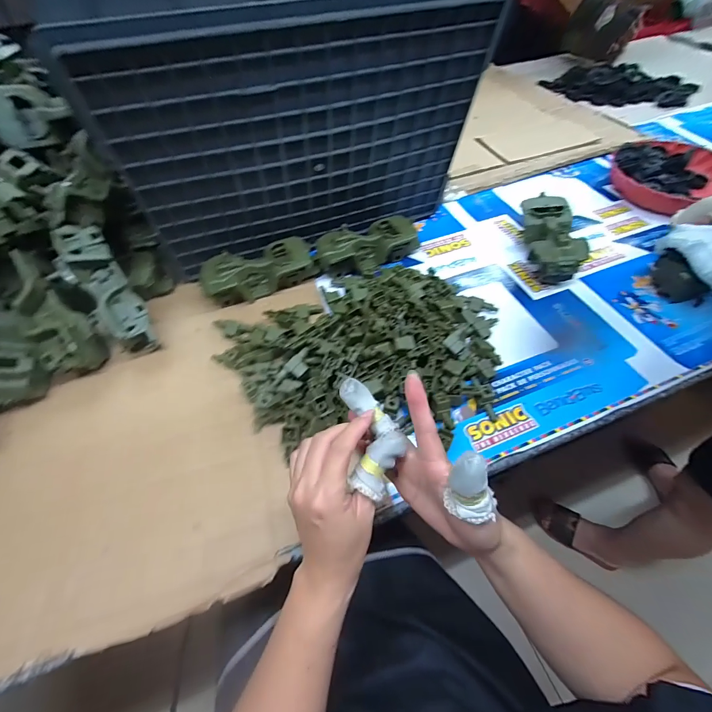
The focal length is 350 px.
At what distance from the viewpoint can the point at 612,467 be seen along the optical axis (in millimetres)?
1066

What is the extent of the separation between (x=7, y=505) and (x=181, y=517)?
20.8 cm

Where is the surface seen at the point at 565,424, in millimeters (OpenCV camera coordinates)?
(261, 86, 435)

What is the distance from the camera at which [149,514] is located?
39.4 cm

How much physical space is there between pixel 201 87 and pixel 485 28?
33.5 cm

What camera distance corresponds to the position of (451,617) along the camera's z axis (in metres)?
0.429

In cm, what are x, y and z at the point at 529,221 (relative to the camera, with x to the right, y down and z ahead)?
(30.0, -23.2, 60.2)

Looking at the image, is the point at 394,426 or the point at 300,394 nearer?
the point at 394,426

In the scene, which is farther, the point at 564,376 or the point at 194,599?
the point at 564,376

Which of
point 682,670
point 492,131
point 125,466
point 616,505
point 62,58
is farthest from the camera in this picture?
point 616,505

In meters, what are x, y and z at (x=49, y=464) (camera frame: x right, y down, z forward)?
(-0.374, 0.132, 0.426)

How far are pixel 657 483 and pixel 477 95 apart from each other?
1.250m

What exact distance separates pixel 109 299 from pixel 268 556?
38.3 centimetres

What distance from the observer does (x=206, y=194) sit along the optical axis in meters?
0.473

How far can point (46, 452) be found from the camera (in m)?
0.434

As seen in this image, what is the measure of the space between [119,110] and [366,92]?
275mm

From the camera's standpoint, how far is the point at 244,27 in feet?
1.110

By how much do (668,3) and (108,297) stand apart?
2.009 m

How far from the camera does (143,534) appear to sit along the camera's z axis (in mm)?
382

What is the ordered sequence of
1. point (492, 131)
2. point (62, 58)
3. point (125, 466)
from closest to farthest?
point (62, 58) < point (125, 466) < point (492, 131)

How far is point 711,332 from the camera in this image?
1.655 feet

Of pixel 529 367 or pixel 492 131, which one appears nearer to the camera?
pixel 529 367

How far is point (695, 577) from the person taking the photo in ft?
2.882
